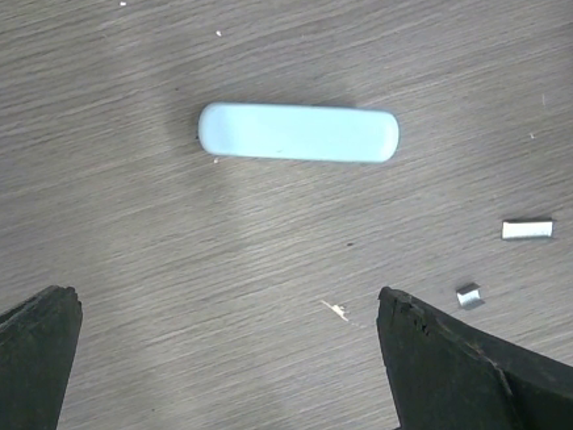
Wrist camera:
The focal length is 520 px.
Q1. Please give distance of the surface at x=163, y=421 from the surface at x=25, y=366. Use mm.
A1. Approximately 253 millimetres.

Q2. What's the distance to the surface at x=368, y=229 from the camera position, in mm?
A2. Approximately 337 millimetres.

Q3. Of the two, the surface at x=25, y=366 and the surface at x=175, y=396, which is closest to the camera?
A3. The surface at x=25, y=366.

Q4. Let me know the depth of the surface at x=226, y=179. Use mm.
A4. Approximately 313 millimetres.

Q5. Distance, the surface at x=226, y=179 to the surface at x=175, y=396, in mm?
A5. Approximately 147 millimetres.

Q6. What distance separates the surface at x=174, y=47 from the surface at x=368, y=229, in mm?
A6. Approximately 163 millimetres.

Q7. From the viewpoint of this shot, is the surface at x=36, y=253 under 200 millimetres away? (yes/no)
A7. No.

